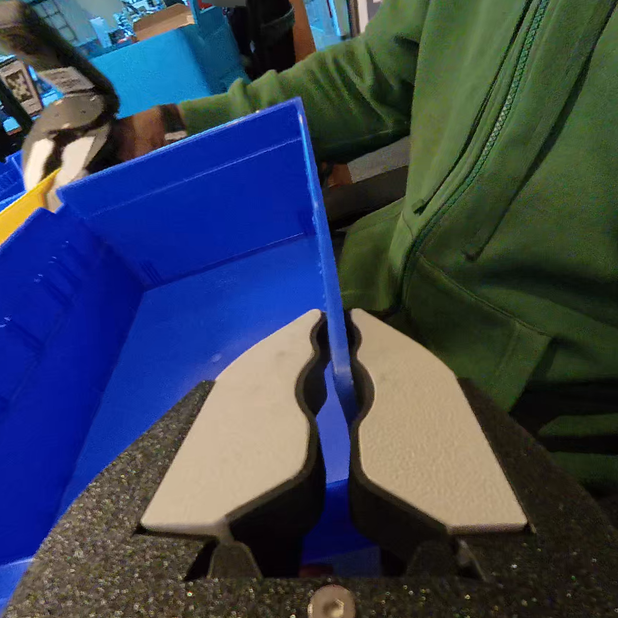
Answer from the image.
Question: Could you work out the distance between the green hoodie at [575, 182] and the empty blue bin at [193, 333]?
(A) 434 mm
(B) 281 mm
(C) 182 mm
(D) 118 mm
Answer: (B) 281 mm

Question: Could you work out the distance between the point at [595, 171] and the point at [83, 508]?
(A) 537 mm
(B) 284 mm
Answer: (B) 284 mm

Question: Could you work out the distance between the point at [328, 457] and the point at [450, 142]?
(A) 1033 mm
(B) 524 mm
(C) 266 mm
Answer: (C) 266 mm

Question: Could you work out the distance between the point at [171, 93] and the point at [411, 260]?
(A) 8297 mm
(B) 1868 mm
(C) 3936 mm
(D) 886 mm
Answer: (D) 886 mm

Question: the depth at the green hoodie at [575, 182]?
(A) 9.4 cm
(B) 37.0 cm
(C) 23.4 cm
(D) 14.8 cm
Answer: (C) 23.4 cm

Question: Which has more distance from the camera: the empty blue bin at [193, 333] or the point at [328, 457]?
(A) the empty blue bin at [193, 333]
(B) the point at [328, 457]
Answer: (A) the empty blue bin at [193, 333]

